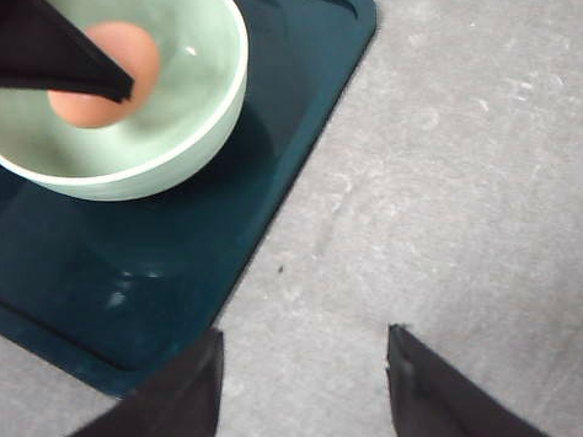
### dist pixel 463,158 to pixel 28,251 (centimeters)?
23 centimeters

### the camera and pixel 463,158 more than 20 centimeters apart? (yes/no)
Yes

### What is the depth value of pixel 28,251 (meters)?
0.29 meters

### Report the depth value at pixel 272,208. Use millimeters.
287 millimeters

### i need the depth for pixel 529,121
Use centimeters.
30 centimeters

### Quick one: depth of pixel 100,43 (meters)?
0.25 meters

